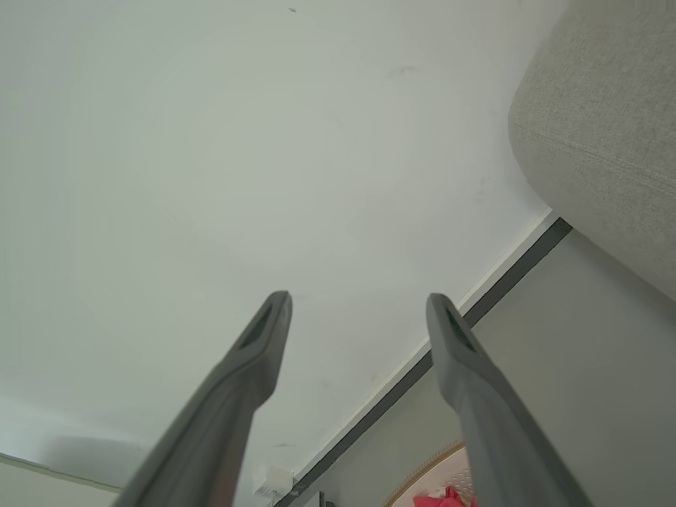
[request] For this photo, is the point at x=11, y=201 or the point at x=563, y=96 closer to the camera?
[reply] the point at x=563, y=96
[request] Which is farther away in this picture, the point at x=154, y=260 or the point at x=655, y=375?
[reply] the point at x=154, y=260
[request] Estimate the distance that separates the point at x=655, y=375 and the point at x=154, y=260. Round it. Write numbers in words.
[reply] eighty centimetres
